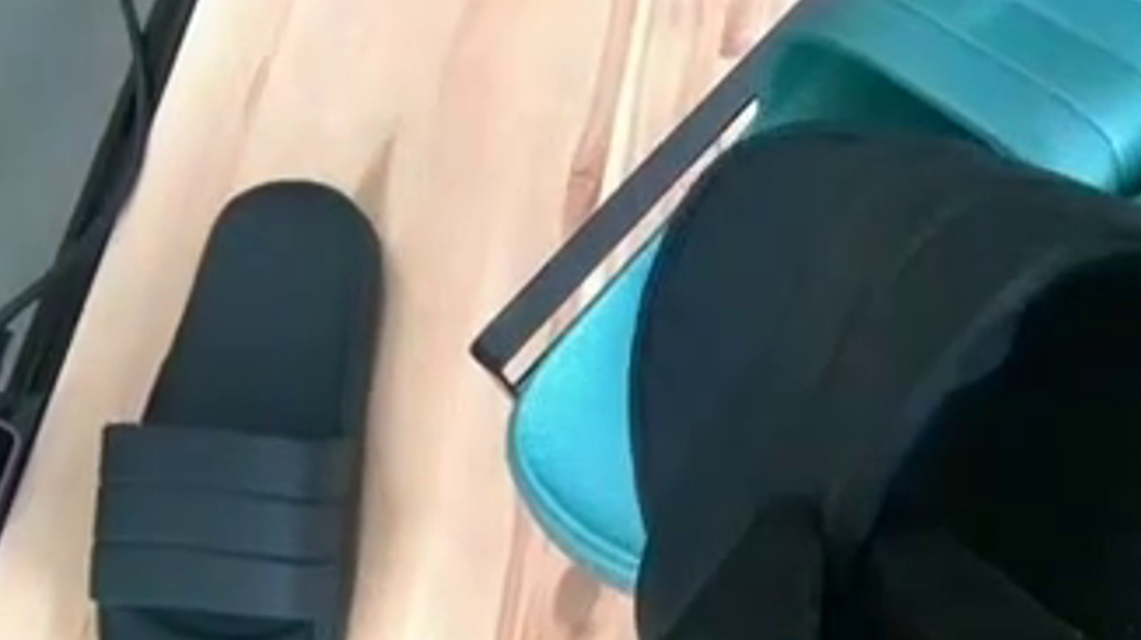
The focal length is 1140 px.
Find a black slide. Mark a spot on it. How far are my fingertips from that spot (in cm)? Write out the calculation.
Where the fingertips would meet: at (852, 548), depth ≈ 10.9 cm
Black slide: at (232, 473), depth ≈ 41.9 cm
Ahead = object depth - fingertip depth = 41.9 - 10.9 = 31.0 cm
Right of the fingertips ≈ -19.9 cm
Down from the fingertips ≈ 2.6 cm
Distance = √(ahead² + right² + down²) = √(31.0² + (-19.9)² + 2.6²) = 36.9 cm
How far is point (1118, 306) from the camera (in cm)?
16.1
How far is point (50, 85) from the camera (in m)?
1.59
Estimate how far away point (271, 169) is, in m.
0.54
